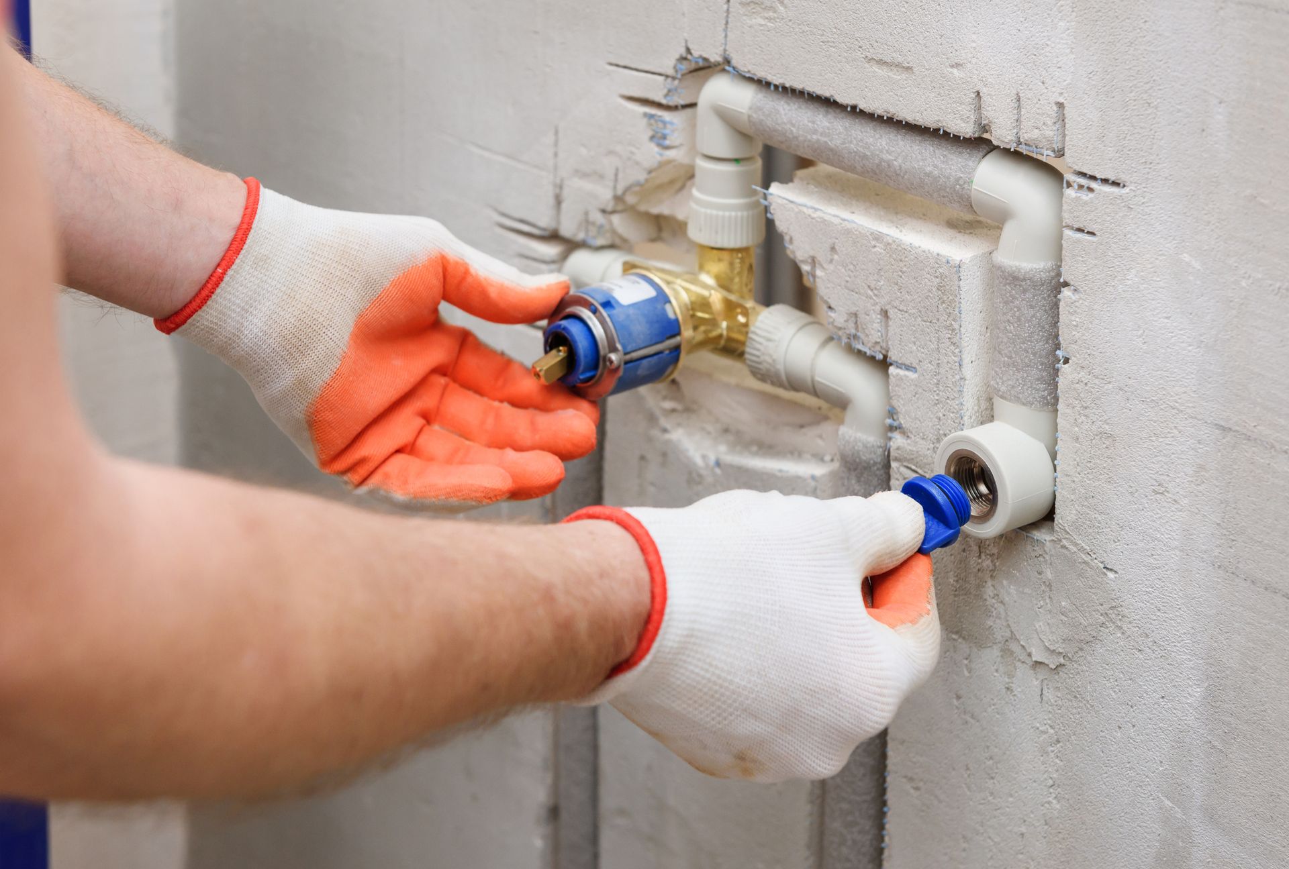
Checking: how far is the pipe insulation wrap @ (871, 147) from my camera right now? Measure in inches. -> 28.4 inches or so.
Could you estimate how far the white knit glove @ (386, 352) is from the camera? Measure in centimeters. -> About 78.2 centimeters.
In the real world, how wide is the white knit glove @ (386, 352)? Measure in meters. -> It measures about 0.105 meters.
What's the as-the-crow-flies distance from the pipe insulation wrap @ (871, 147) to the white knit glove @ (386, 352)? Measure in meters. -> They're about 0.214 meters apart.
